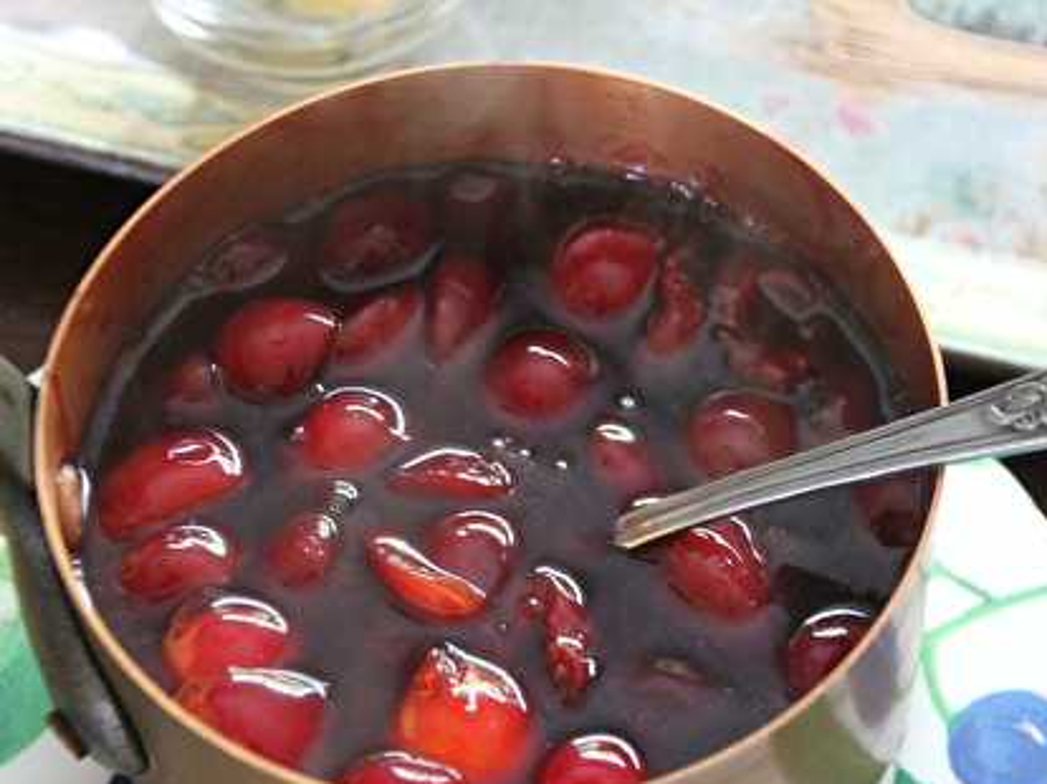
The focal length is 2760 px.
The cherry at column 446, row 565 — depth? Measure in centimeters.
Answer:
40.6 centimeters
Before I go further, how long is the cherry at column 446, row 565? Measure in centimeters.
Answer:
2.0 centimeters
